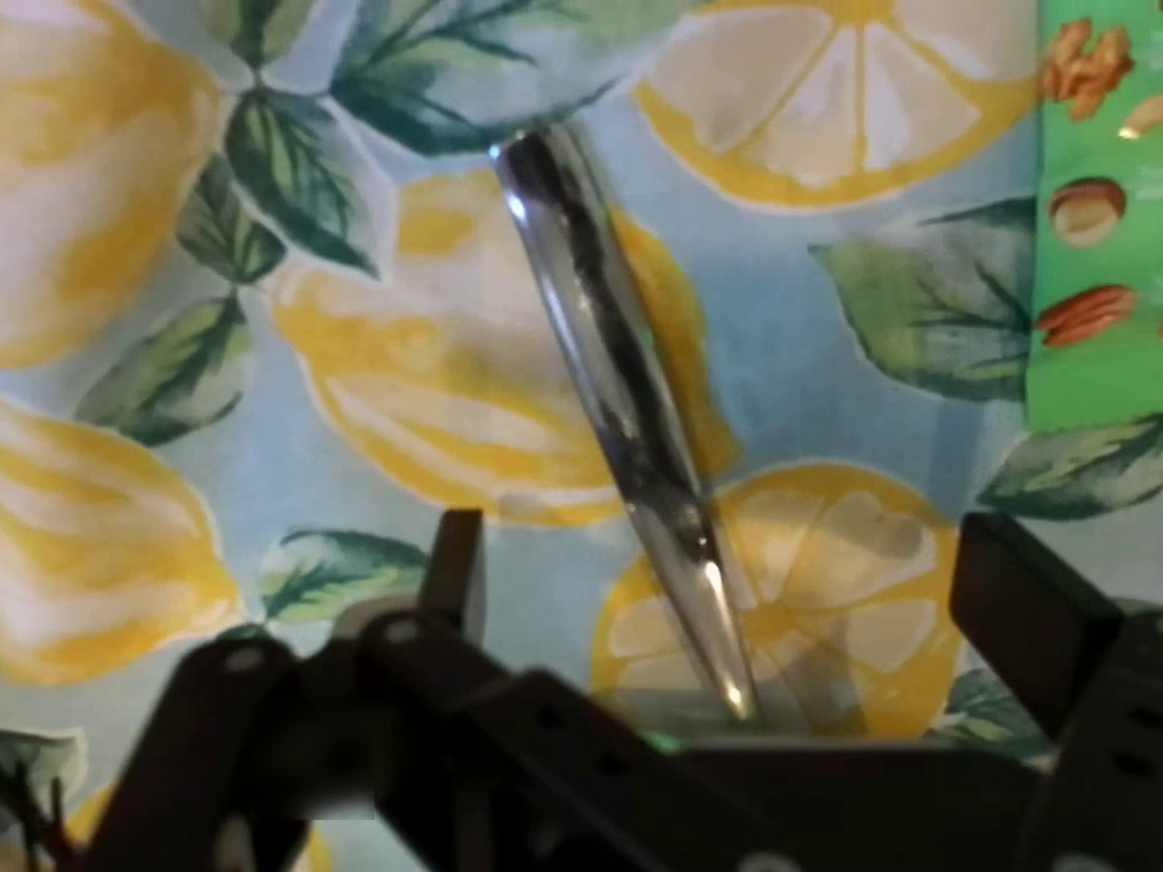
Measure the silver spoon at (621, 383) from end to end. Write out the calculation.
Physical size ≈ 12.6 cm
Opposite edges: (529, 131), (746, 721)
Size in pixels = √((746 − 529)² + (721 − 131)²) = 629 px
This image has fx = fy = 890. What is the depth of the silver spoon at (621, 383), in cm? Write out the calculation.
Depth = focal length × physical size ÷ size in pixels = 890 × 12.6 ÷ 629 = 17.8 cm
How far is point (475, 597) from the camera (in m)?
0.14
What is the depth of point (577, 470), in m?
0.17
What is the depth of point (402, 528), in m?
0.18
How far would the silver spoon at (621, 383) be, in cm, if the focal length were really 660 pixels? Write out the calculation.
Depth = focal length × physical size ÷ size in pixels = 660 × 12.6 ÷ 629 = 13.2 cm
